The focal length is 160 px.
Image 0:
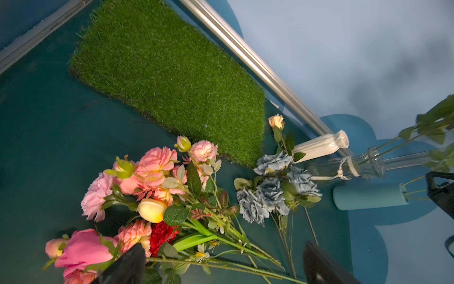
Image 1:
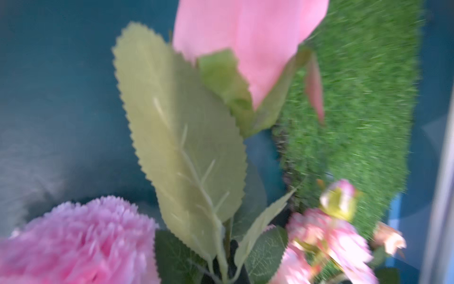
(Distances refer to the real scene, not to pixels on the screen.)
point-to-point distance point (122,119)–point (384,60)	29 centimeters
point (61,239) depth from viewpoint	7 centimeters
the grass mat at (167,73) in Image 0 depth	37 centimeters
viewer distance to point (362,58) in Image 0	43 centimeters
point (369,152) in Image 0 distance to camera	47 centimeters
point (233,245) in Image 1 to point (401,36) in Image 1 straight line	32 centimeters
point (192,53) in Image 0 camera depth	41 centimeters
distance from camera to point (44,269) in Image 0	22 centimeters
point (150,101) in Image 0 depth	34 centimeters
